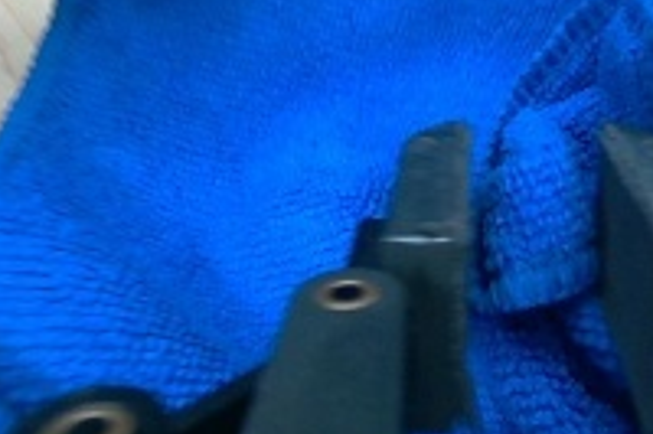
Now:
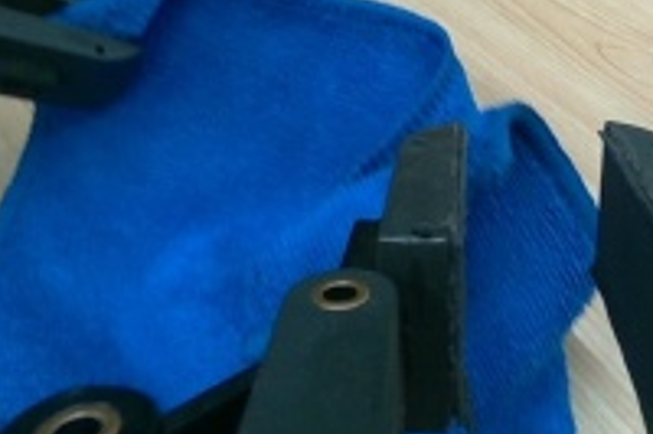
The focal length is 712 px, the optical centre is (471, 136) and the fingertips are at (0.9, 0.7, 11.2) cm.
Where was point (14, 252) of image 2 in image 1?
[58, 127]
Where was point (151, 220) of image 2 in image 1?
[249, 85]
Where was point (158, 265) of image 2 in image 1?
[263, 153]
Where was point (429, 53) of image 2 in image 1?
out of view
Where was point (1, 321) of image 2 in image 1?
[44, 223]
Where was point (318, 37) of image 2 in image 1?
out of view
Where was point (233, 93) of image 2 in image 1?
out of view
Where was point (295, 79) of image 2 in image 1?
out of view
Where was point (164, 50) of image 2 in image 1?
out of view
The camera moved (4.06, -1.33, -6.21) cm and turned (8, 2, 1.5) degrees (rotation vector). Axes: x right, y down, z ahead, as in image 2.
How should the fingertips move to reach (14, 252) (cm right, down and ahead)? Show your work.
Same point in image 1: (58, 127)
Lens distortion: small, but there's too little parallax to triangulate reliably
Estimated depth ~ 18.0 cm
Right of the camera ~ -11.7 cm
Down from the camera ~ 3.0 cm
From the fingertips = (right, down, depth) - fingertips = (-11.7, 3.0, 18.0) - (0.9, 0.7, 11.2) = (-12.6, 2.3, 6.8) cm
Would the fingertips close on that exact spot? no
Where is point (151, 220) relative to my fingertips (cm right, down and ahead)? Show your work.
Same point in image 1: (249, 85)
Lens distortion: small
Without the rotation = (249, 85) rotated by (-8, -2, -1.5) degrees = (221, 191)
Parallax in x = 221 - 151 = 70 px
Pixels from centre = 221 - 471 = -250 px
Depth = (focal length * move right - pixels from centre * move ahead) / parallax = (712 * 4.06 - (-250) * (-6.21)) / 70 = (2890.72 - 1552.5) / 70 = 1338.22 / 70 = 19.1 cm
Right of the camera = (x - centre x) * depth / focal length = (151 - 471) * 19.1 / 712 = -8.6 cm
Down from the camera = (y - centre y) * depth / focal length = (220 - 136) * 19.1 / 712 = 2.3 cm
From the fingertips = (right, down, depth) - fingertips = (-8.6, 2.3, 19.1) - (0.9, 0.7, 11.2) = (-9.5, 1.6, 7.9) cm
Would the fingertips close on that exact spot? no
